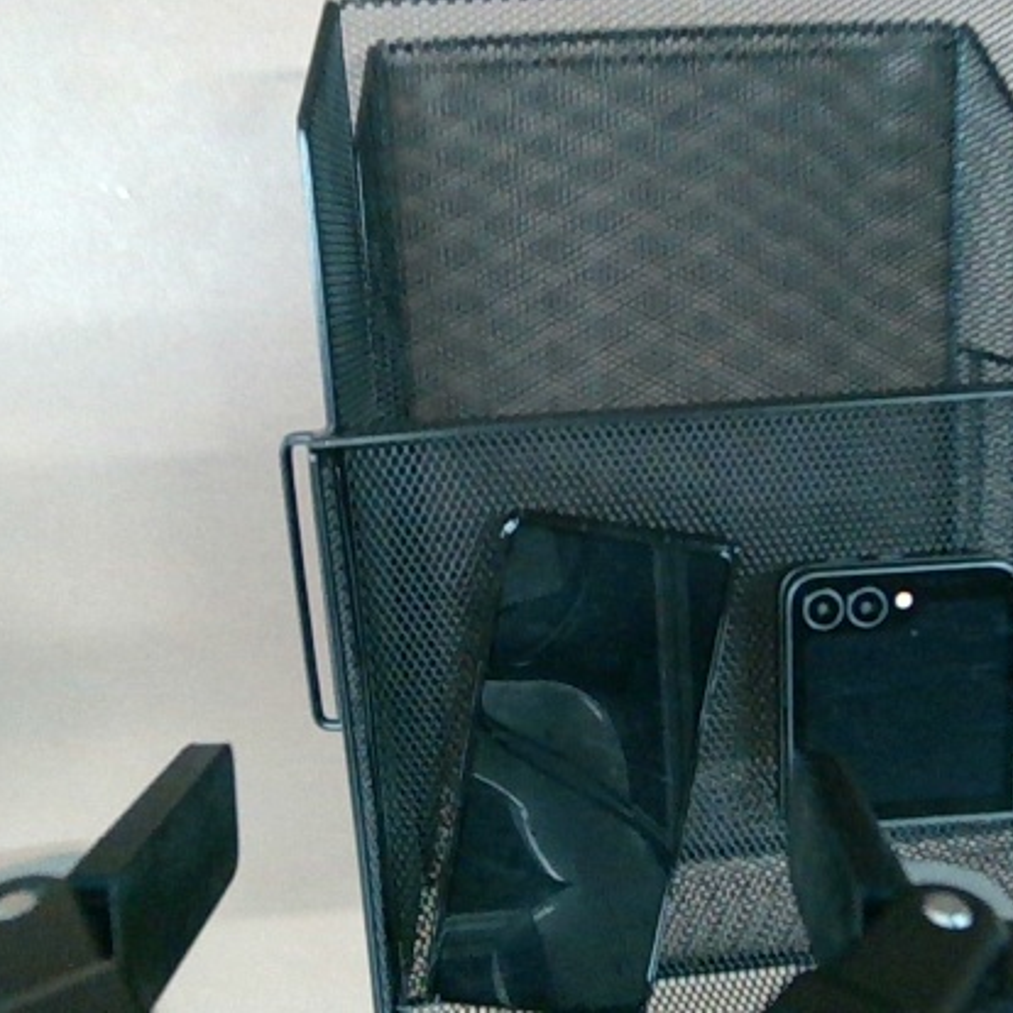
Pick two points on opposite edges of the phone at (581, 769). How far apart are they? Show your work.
Real size ≈ 6.7 cm
Edges: (468, 751), (688, 787)
Apparent size = √((688 − 468)² + (787 − 751)²) = 223 px
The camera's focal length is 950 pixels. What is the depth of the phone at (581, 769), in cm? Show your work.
Distance from the camera = focal length × real size ÷ apparent size = 950 × 6.7 ÷ 223 = 28.5 cm
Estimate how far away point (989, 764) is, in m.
0.286
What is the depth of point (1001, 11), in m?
0.364
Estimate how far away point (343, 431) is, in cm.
26.2
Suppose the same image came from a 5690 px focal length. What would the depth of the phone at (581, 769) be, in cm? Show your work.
Distance from the camera = focal length × real size ÷ apparent size = 5690 × 6.7 ÷ 223 = 171.0 cm
